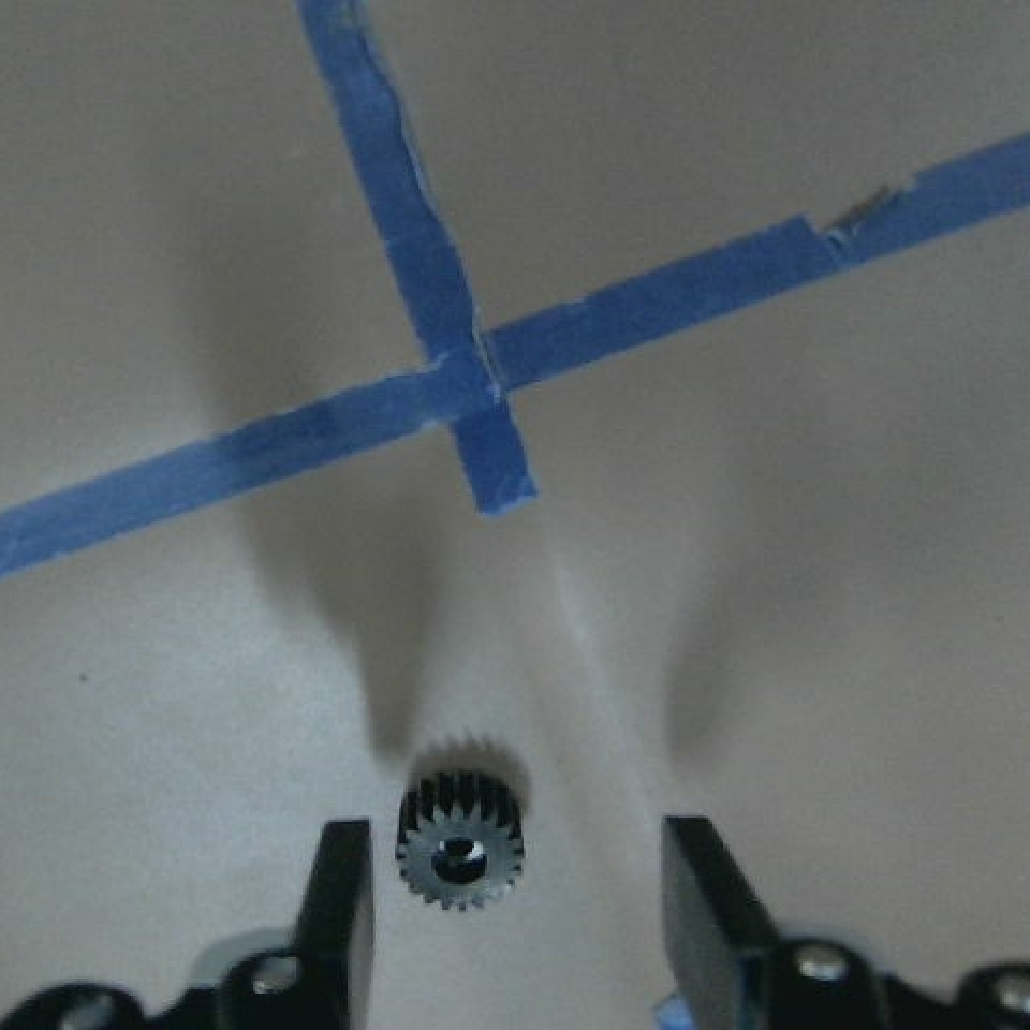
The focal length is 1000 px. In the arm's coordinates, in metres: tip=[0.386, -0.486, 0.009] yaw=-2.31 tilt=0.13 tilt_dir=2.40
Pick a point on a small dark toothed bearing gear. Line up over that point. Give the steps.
Small dark toothed bearing gear: pixel (460, 848)
Going straight down, the gripper lands at: (512, 851)
Offset right in the picture ≈ -0.009 m
Offset up in the picture ≈ -0.001 m
Picture right, in the arm's axes = (cos(yaw), sin(yaw)) = (cos(-2.31), sin(-2.31)) = (-0.674, -0.739)
Picture up, in the arm's axes = (-sin(yaw), cos(yaw)) = (0.739, -0.674)
Move = offset right × picture right + offset up × picture up = -0.009 × (-0.674, -0.739) + (-0.001) × (0.739, -0.674) = (0.005, 0.007) m
Goal = tip + move = (0.386, -0.486) + (0.005, 0.007) = (0.391, -0.479) m
Length of the move = √(0.005² + 0.007²) = 0.009 m
Lined up before moving (within 0.02 m)? 0.009 < 0.02, so yes
